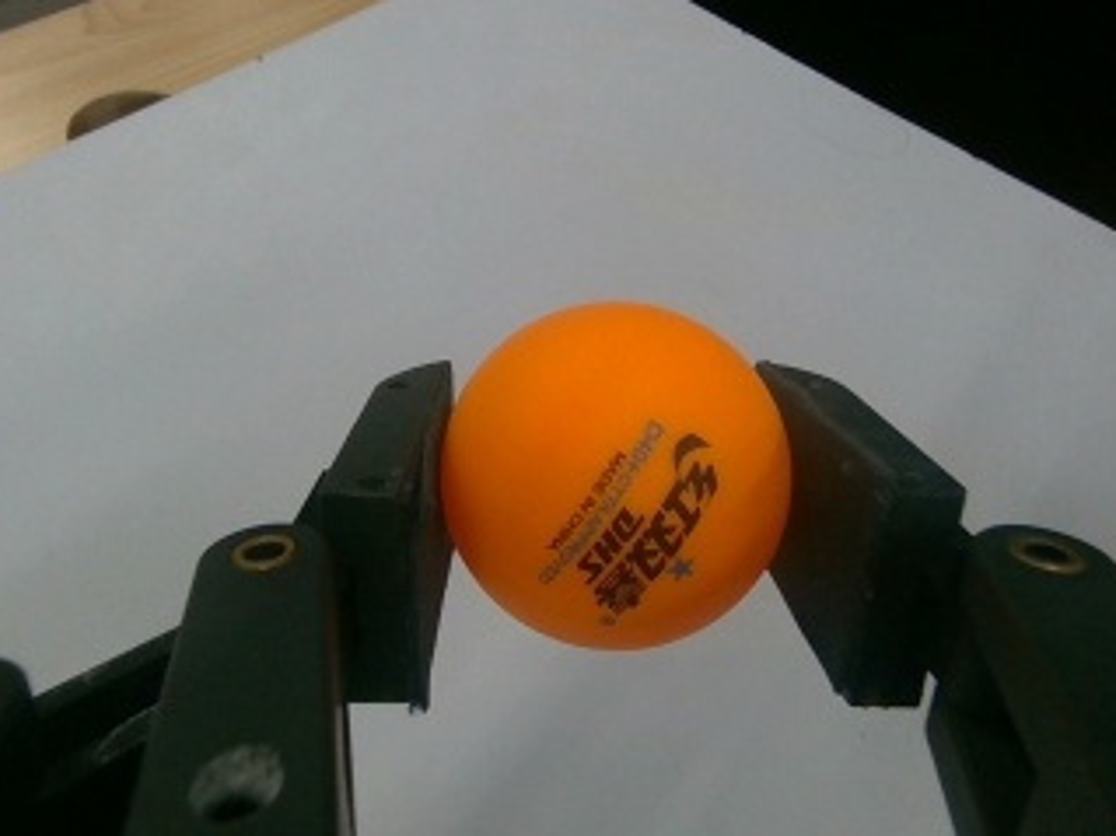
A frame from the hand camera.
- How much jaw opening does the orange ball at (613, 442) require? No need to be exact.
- Measured across, the orange ball at (613, 442) comes to 0.04 m.
